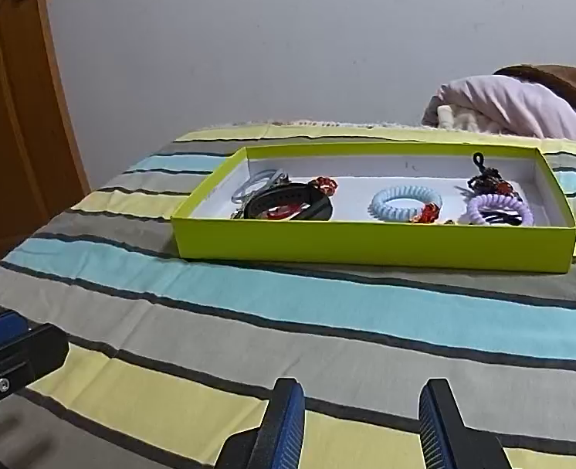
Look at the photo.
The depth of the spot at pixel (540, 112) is 61 centimeters.
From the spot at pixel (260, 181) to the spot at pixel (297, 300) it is 19 centimeters.
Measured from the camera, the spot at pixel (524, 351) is 22 centimeters away.
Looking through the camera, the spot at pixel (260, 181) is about 46 centimeters away.
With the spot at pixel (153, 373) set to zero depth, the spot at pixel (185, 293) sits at 6 centimeters.
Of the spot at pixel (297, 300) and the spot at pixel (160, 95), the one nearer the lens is the spot at pixel (297, 300).
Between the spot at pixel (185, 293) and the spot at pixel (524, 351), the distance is 22 centimeters.
